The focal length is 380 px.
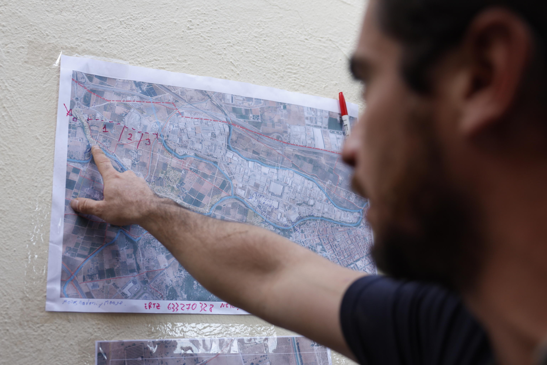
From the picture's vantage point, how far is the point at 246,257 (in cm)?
60

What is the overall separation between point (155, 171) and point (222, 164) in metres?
0.14

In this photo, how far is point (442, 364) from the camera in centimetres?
47

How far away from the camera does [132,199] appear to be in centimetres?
64

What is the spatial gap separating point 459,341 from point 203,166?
533 millimetres

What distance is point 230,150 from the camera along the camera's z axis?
80 centimetres

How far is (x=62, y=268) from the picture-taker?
24.8 inches

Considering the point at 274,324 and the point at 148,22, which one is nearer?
the point at 274,324

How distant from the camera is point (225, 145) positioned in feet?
2.62

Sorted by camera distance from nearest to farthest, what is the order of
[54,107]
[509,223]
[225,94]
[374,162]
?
1. [509,223]
2. [374,162]
3. [54,107]
4. [225,94]

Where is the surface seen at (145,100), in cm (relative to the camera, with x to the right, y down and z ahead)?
(-25, -16, 74)

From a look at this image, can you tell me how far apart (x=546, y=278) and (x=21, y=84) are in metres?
0.80

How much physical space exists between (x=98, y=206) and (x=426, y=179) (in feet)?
1.74

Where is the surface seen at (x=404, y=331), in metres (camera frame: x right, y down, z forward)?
(0.18, 0.20, 0.51)

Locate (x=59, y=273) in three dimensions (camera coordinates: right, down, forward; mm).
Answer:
(-356, 152, 625)

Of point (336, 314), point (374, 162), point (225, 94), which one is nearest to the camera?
point (374, 162)

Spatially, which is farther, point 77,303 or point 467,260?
point 77,303

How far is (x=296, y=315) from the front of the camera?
546 millimetres

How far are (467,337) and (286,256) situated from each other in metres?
0.27

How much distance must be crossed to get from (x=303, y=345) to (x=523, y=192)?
593 mm

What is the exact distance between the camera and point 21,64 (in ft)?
2.21

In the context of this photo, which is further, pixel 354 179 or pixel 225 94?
pixel 225 94

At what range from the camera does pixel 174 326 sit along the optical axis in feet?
2.26
